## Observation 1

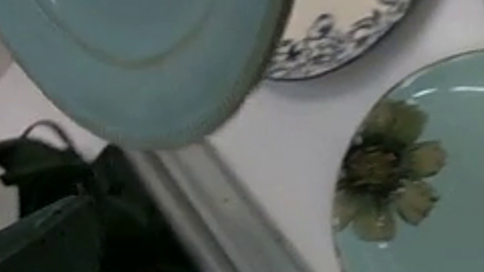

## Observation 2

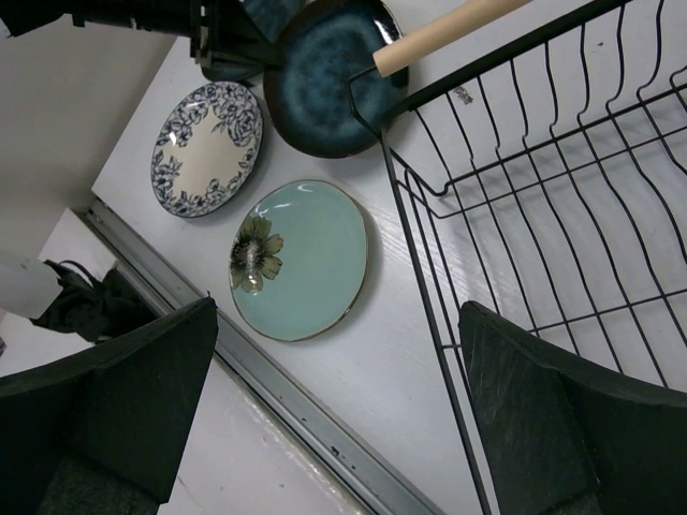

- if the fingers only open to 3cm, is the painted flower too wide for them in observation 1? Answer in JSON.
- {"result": true}
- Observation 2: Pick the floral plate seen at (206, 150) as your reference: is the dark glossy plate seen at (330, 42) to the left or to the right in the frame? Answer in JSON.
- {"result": "right"}
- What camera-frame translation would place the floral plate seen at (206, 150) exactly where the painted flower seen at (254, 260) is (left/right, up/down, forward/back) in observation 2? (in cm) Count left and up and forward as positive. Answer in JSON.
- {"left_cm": -9.2, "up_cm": -16.5, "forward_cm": -8.6}
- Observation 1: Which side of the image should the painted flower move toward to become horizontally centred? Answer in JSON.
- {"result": "left"}
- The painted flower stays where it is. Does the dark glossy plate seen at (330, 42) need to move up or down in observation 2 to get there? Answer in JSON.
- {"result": "down"}
